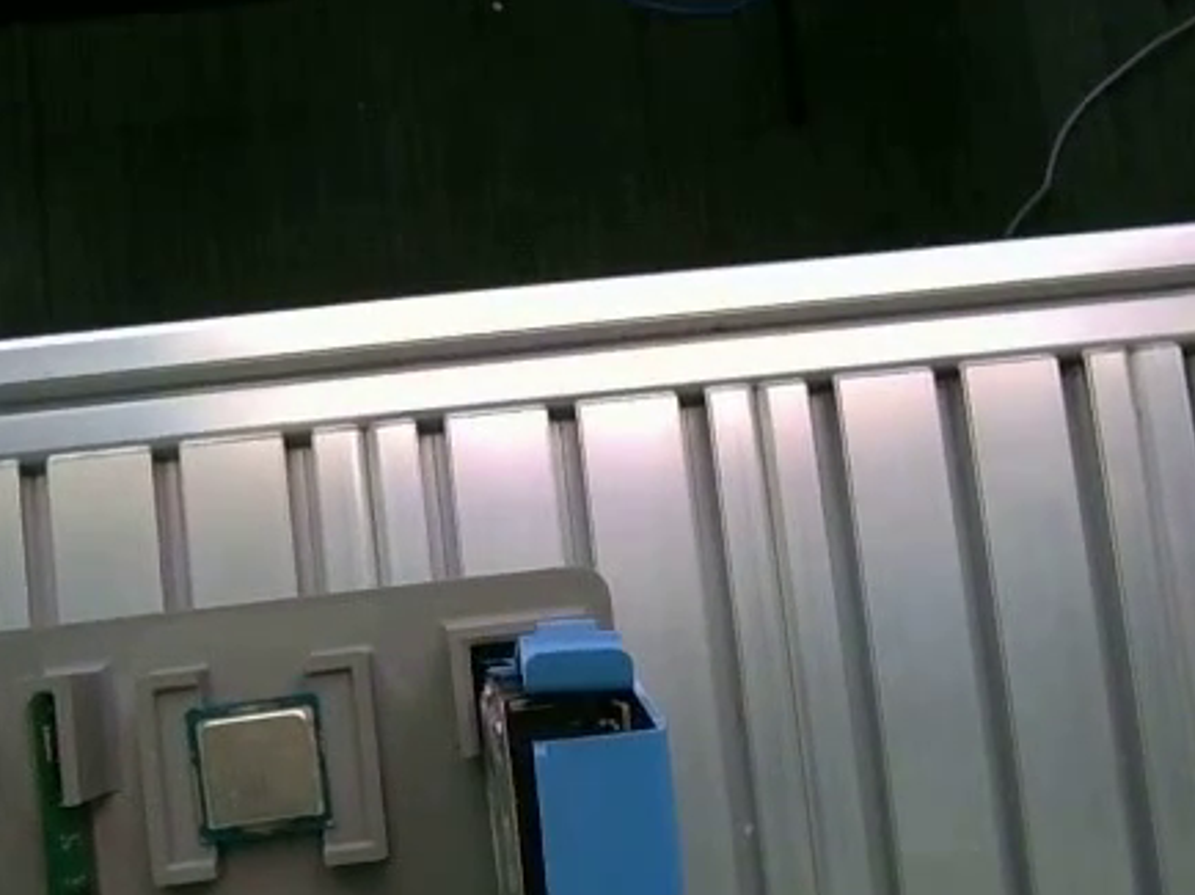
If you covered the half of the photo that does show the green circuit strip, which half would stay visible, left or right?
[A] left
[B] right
[B]
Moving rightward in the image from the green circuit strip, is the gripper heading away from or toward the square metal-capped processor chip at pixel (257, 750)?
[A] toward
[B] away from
[A]
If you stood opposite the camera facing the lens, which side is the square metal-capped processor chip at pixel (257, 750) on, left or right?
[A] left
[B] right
[B]
